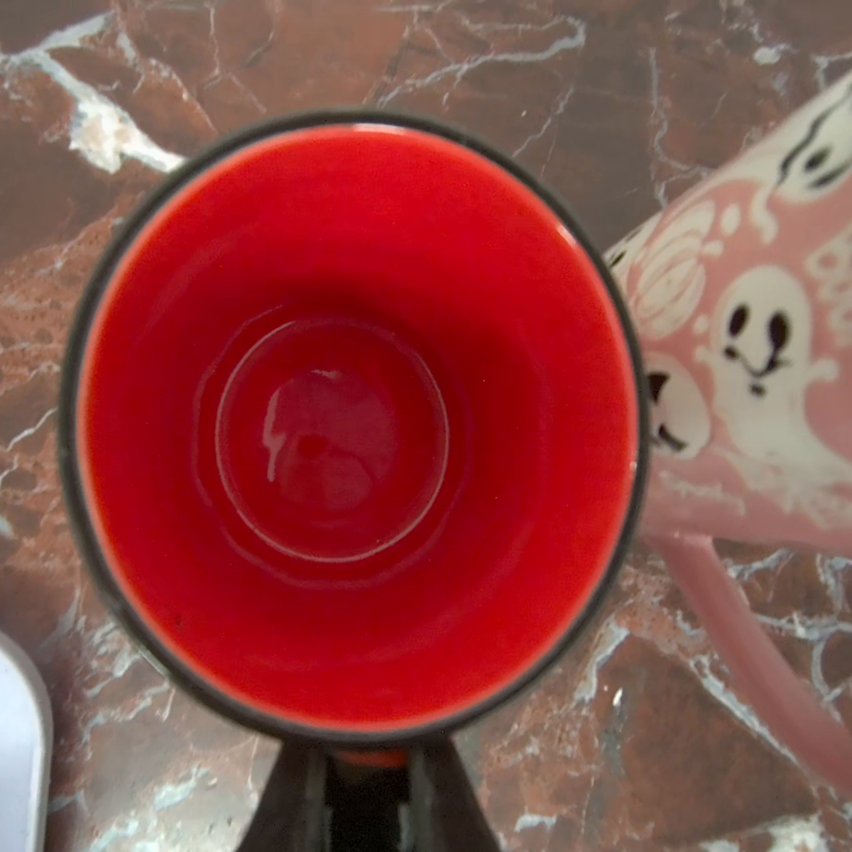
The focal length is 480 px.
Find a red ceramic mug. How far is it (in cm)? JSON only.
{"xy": [357, 448], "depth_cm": 13.8}
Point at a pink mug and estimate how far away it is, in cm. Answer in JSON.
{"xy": [844, 285], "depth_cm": 6.6}
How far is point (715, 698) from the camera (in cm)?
17.6
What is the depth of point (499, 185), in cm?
7.7
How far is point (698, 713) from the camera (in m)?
0.175
